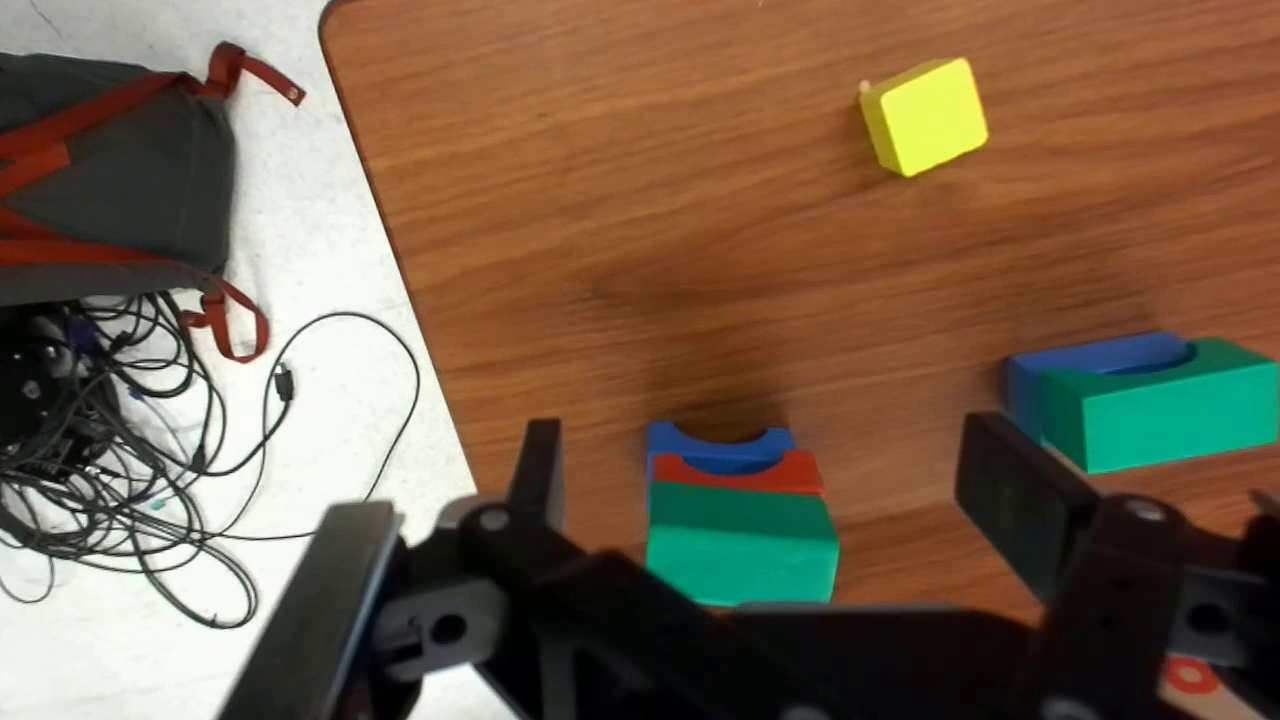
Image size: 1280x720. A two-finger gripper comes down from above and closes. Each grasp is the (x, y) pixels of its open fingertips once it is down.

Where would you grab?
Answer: [[842, 147], [985, 84]]

